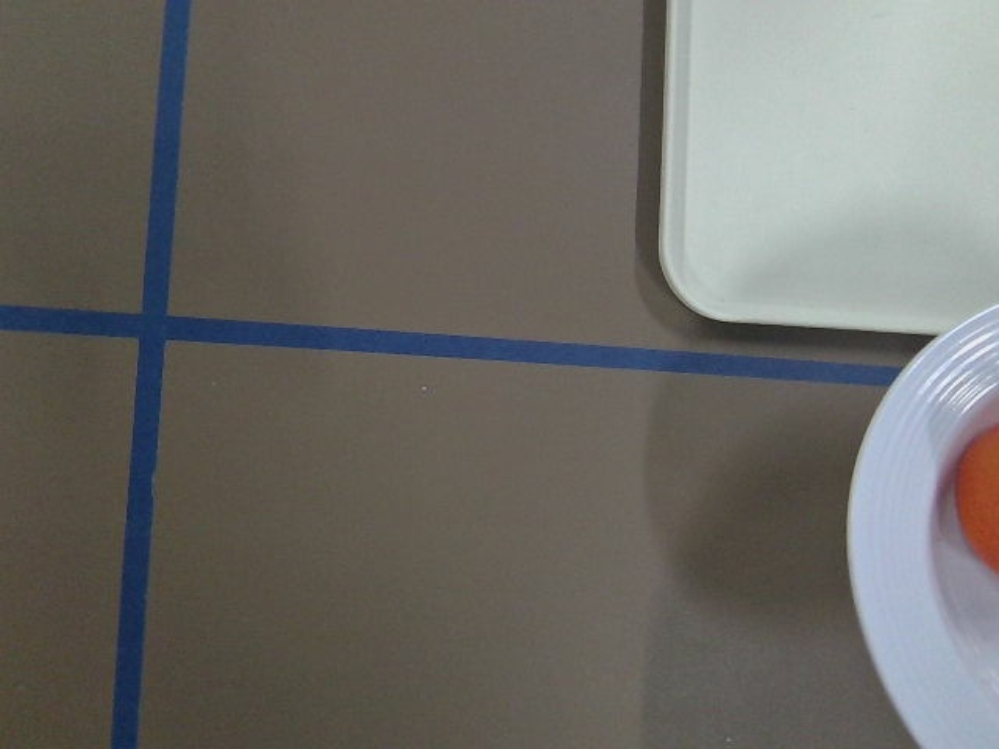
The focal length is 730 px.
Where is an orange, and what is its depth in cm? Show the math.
Position in the image: (976, 487)
Opposite edges: (977, 436), (977, 554)
Size in pixels = 554 − 436 = 118 px
Real size ≈ 4.8 cm
Distance = focal length × real size / size in pixels = 730 × 4.8 / 118 = 29.7 cm
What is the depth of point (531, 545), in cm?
32.4
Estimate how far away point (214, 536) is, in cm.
30.2
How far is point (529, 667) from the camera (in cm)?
32.1
